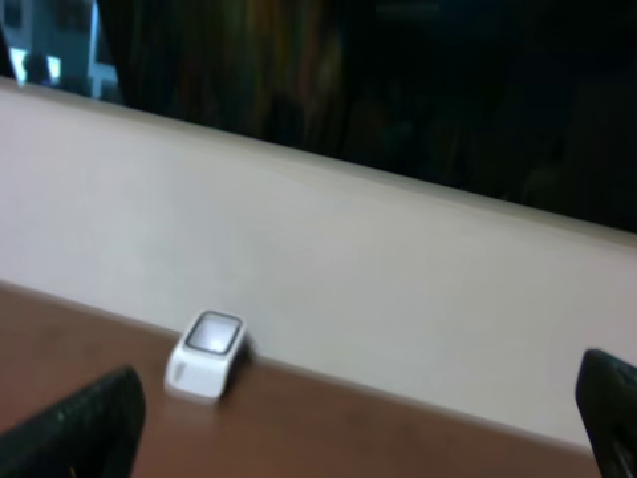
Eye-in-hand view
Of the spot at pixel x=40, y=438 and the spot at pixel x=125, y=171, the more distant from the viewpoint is the spot at pixel x=125, y=171.
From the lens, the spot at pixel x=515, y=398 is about 72.9cm away.
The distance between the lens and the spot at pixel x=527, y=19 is 62.5cm.
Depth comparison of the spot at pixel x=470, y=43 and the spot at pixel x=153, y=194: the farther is the spot at pixel x=153, y=194.
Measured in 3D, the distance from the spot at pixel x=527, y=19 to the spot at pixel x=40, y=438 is 75.5cm.
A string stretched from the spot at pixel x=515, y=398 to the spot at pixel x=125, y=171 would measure 79.0cm.
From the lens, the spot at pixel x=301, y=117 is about 72.2cm away.
